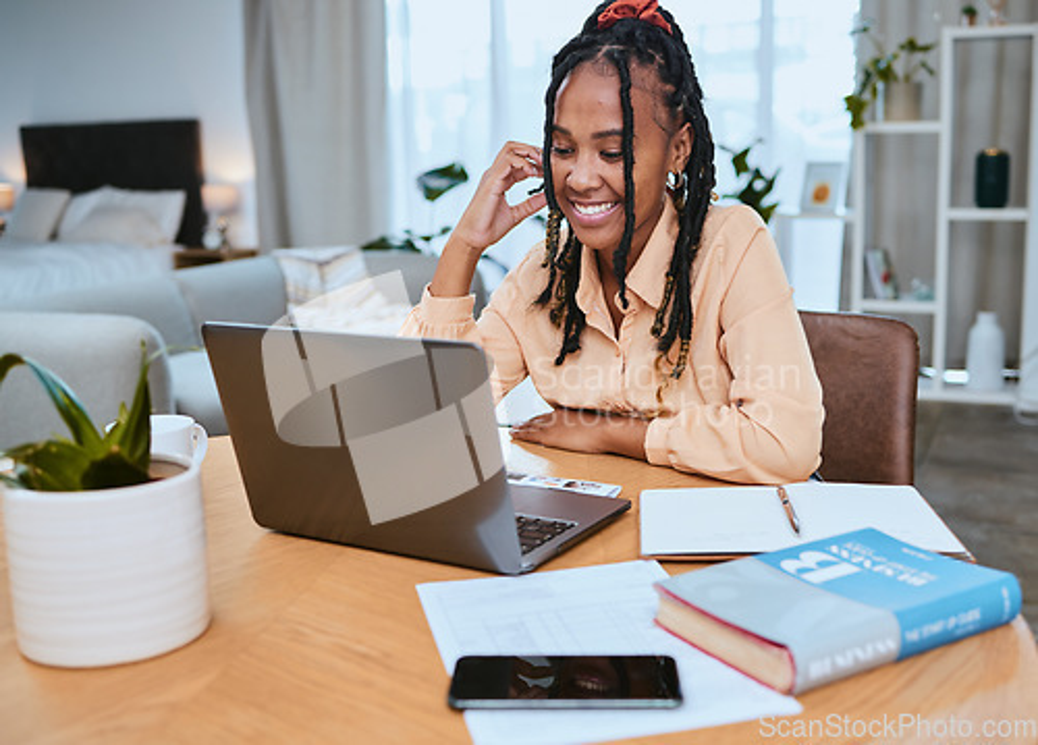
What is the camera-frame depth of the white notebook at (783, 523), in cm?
94.9
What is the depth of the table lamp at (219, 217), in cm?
567.2
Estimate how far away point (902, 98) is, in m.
3.951
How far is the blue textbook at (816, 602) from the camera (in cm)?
70.6
